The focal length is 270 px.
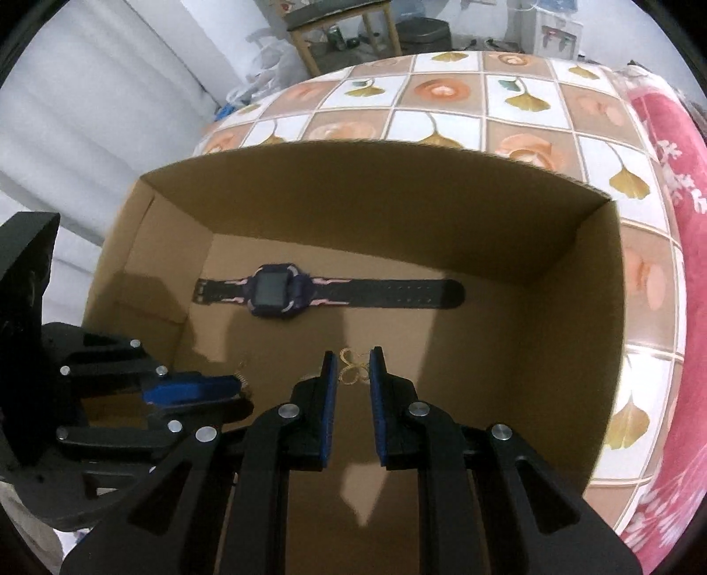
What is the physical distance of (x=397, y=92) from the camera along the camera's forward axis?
257 millimetres

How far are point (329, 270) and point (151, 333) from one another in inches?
7.01

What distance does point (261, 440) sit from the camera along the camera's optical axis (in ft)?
0.21

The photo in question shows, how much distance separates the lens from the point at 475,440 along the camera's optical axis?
67mm

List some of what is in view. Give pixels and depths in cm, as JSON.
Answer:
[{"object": "gold looped earring", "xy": [354, 371], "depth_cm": 18.4}, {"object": "purple-and-pink smartwatch", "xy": [276, 295], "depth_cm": 20.2}, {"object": "open brown cardboard box", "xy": [575, 284], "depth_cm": 9.2}]

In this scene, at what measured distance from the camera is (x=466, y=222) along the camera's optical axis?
12.7 cm

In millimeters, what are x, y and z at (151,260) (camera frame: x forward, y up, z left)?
(193, 30, 175)

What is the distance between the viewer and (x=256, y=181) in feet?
0.49

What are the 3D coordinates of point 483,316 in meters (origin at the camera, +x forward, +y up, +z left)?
(0.168, -0.015, -0.089)

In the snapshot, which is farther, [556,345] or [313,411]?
[556,345]

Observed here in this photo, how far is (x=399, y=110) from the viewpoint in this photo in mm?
242

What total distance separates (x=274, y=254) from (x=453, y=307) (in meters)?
0.15

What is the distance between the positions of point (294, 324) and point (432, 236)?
12.0 cm

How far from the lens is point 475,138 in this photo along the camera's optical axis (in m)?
0.21

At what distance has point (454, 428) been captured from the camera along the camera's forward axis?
0.222ft

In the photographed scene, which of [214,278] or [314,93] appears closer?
[214,278]

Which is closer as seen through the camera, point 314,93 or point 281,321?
point 281,321

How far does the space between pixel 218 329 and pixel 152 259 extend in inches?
3.53
